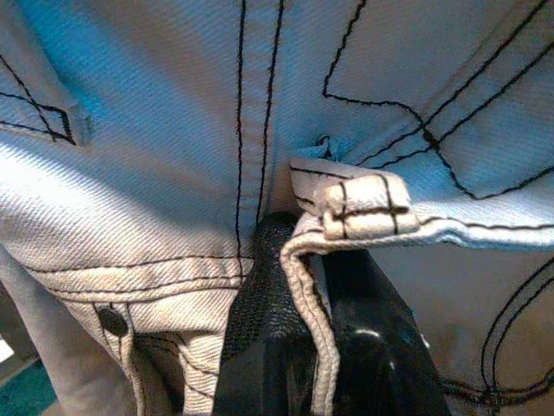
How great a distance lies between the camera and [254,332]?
59 millimetres

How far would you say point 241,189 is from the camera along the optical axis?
0.09 m

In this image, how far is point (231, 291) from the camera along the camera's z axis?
0.283 feet

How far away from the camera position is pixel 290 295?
0.06 m

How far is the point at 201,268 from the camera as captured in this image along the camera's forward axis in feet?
0.28

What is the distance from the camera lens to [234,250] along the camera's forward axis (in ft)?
0.29

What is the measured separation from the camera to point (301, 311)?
0.06 m

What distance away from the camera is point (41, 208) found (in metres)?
0.07
